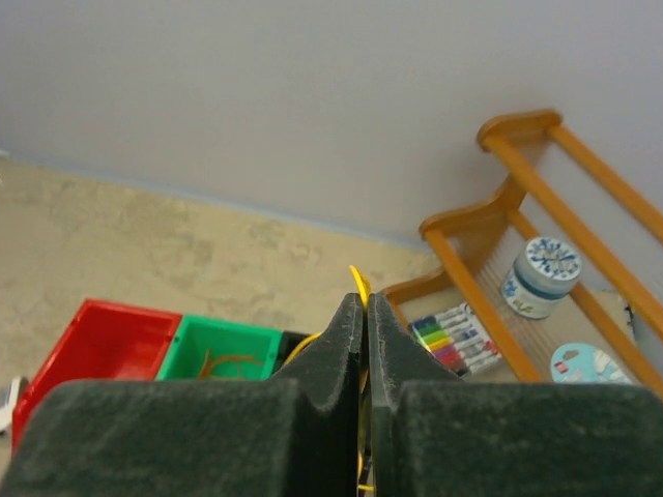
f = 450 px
Q: Check which of the spot at pixel (494, 354) and the spot at pixel (153, 138) is farther from the camera.
A: the spot at pixel (153, 138)
Q: What is the distance between the spot at pixel (200, 165) and the spot at pixel (494, 354), measured point to point?
A: 0.531 m
Q: Judging from the image, how far is the spot at pixel (116, 204) from the spot at pixel (69, 238)?
A: 0.092 m
Q: How far does the spot at pixel (153, 138) sit from the spot at pixel (20, 193)?
A: 0.258 m
Q: I'd like the distance from the camera to the spot at pixel (308, 286).
A: 0.687 m
